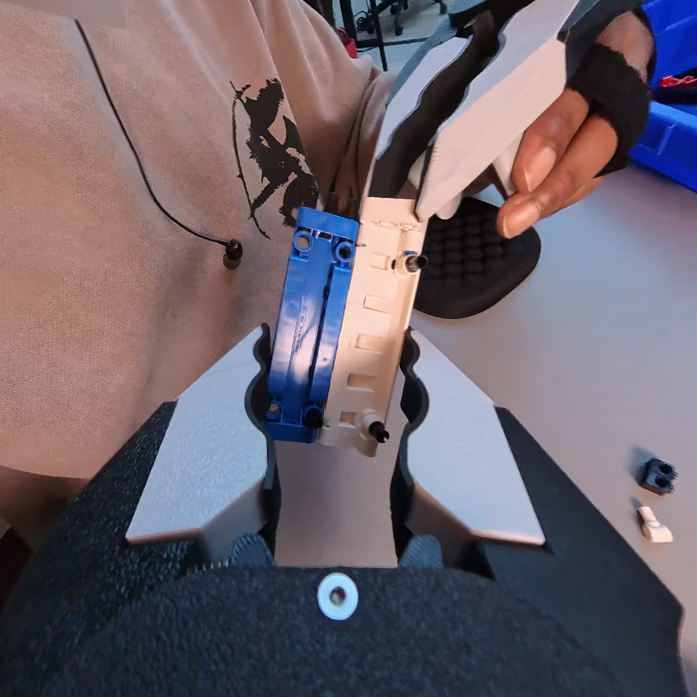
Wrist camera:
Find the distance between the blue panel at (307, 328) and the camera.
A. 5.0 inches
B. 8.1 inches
A.
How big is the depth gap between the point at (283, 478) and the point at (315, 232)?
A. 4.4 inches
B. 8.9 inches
A.
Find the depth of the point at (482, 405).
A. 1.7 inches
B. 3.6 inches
B.
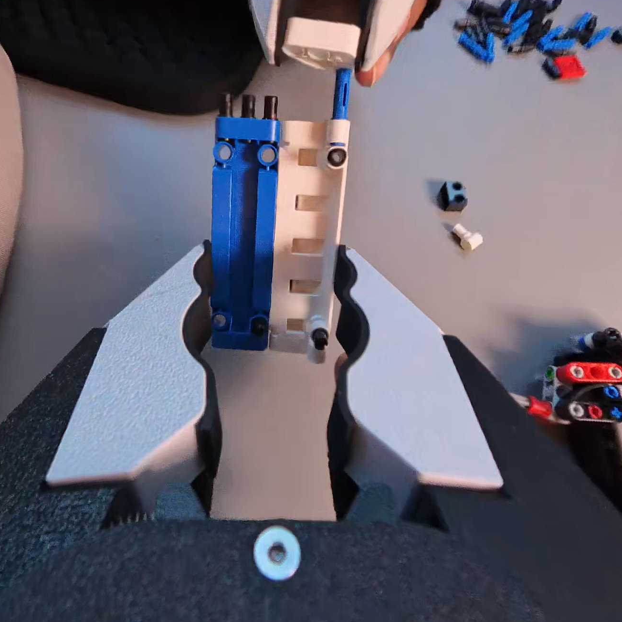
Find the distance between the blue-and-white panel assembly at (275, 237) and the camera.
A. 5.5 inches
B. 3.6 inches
A.
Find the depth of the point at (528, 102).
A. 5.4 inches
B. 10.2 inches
B.
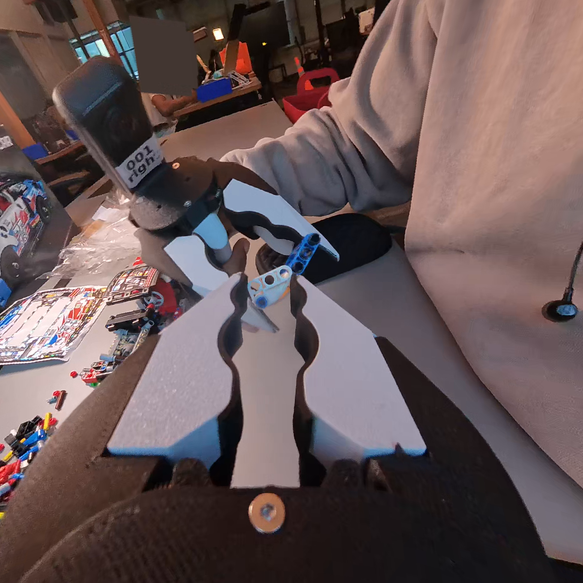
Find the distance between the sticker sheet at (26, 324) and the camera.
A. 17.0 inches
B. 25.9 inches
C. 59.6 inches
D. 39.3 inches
A.
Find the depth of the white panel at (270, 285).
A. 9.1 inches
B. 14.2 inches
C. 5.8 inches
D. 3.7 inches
C.
